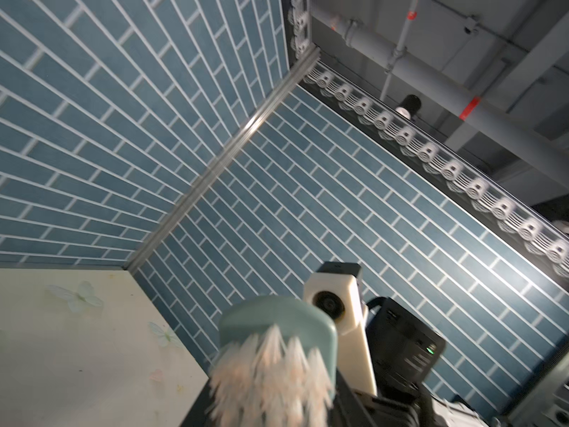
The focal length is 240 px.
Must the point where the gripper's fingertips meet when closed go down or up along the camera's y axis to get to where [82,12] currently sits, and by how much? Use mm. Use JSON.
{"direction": "up", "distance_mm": 332}

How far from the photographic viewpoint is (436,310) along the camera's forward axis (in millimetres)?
662

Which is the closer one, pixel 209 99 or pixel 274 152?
pixel 209 99

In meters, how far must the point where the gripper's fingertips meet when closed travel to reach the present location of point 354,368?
0.068

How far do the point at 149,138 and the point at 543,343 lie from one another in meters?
1.108

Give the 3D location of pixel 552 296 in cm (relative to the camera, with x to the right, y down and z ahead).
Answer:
(70.8, 20.6, 64.5)

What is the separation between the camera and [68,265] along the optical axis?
600mm

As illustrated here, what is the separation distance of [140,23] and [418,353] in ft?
1.935

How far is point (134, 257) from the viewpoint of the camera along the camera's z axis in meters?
0.775

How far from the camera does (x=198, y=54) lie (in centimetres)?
53.8

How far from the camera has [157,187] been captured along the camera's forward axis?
27.09 inches

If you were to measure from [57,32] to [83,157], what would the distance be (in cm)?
20.6

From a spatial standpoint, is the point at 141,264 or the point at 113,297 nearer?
the point at 113,297

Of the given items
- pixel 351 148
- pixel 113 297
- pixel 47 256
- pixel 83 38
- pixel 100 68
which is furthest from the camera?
pixel 351 148

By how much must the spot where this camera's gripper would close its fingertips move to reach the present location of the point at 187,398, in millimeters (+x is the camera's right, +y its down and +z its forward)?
(-231, 361, 451)

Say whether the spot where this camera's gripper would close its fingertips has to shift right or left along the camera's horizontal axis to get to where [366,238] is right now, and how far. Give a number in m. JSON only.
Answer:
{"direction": "right", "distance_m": 0.247}

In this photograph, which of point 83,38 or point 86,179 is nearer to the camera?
point 83,38

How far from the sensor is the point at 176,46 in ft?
1.606

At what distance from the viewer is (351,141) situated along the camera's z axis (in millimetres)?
790

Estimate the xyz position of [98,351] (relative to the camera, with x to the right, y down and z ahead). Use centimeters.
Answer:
(-38.6, 26.6, 46.4)

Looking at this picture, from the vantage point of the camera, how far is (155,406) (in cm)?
46.5

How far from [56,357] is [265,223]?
54.8 centimetres

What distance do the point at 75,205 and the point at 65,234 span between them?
0.085 m

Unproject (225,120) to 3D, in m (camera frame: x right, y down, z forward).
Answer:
(-0.181, -0.261, 0.732)

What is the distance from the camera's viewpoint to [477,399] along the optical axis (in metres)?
0.612

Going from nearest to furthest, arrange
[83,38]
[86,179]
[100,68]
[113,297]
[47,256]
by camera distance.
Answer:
[83,38] → [100,68] → [86,179] → [47,256] → [113,297]

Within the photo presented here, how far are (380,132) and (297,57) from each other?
34.4 cm
